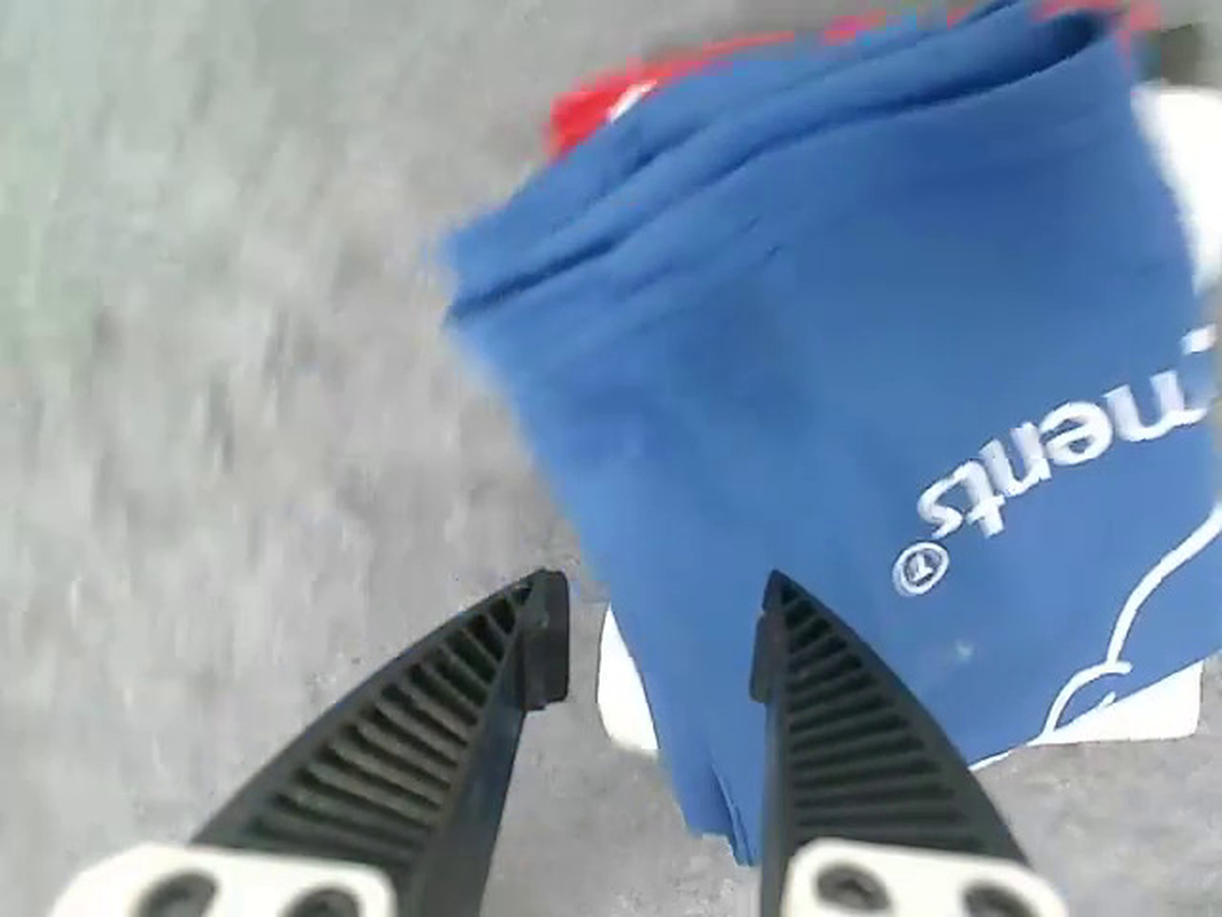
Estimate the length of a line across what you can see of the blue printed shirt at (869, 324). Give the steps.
True size: about 16.6 cm
Edges: (785, 42), (999, 759)
Size in pixels = sqrt((999 - 785)^2 + (759 - 42)^2) = 748 px
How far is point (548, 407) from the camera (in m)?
0.17
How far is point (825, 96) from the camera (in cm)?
15.3
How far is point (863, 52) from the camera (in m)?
0.16
